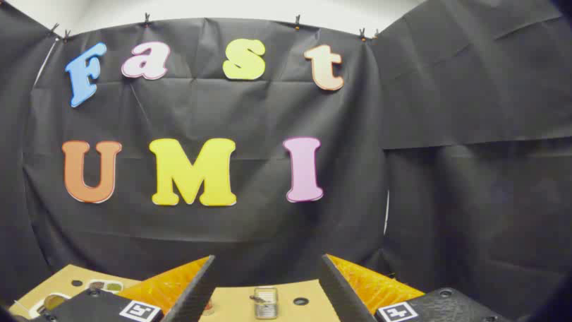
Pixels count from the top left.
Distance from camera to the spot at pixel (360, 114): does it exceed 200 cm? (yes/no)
No.
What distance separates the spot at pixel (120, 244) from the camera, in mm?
723 mm.
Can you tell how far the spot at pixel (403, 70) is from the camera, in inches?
34.6 in.
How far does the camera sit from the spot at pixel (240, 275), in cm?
86.8 cm.
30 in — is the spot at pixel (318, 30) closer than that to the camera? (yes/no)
No.
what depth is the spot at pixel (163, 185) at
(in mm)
825 mm.
